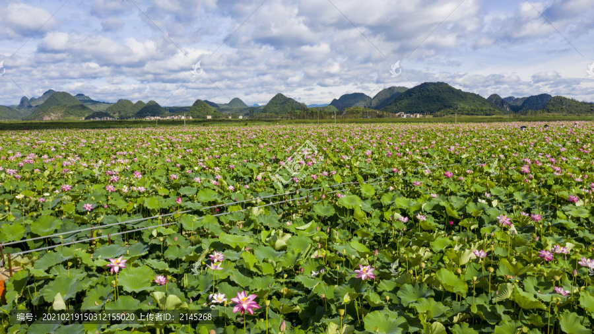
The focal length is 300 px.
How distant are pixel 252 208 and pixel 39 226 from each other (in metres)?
2.42

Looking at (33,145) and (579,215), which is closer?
(579,215)

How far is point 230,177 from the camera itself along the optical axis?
6.59m

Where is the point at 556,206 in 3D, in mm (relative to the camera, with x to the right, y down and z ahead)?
(3967, 611, 4641)

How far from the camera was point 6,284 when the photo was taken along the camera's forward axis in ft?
8.26

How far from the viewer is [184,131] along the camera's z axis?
72.2 ft

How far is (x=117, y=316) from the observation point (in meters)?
2.20

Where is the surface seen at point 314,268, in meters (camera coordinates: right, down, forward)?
(0.16, 0.93, 2.77)

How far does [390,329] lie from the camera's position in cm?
204

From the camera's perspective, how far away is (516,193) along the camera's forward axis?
15.9 ft

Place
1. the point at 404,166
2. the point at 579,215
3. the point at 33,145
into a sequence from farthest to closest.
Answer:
the point at 33,145 > the point at 404,166 > the point at 579,215

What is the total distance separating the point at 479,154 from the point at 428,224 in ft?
26.0

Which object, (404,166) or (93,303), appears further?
(404,166)

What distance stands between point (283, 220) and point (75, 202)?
133 inches

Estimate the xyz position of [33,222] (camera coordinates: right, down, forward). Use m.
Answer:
(-3.00, 0.64, 3.45)

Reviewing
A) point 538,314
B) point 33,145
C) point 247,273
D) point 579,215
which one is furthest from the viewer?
point 33,145

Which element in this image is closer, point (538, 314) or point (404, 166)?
point (538, 314)

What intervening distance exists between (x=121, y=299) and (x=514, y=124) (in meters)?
34.8

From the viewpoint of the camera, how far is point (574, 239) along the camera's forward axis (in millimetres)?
3439

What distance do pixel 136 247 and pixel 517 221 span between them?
15.0 feet

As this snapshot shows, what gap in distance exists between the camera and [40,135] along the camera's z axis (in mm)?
17016

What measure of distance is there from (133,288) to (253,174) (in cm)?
466

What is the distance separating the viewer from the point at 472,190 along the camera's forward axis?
540 centimetres
